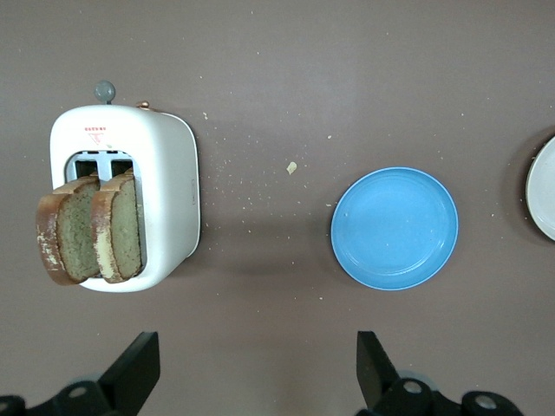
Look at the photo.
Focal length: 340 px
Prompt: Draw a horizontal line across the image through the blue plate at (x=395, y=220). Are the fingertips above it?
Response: No

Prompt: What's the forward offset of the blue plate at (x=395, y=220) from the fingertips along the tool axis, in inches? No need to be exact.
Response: Approx. 15 in

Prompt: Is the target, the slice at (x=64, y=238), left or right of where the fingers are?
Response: Left

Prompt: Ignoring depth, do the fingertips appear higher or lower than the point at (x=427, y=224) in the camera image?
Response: Lower

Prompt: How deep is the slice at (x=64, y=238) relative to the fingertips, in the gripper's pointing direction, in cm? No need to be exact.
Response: Approx. 16 cm

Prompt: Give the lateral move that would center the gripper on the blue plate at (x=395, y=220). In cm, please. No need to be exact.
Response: Right 19 cm

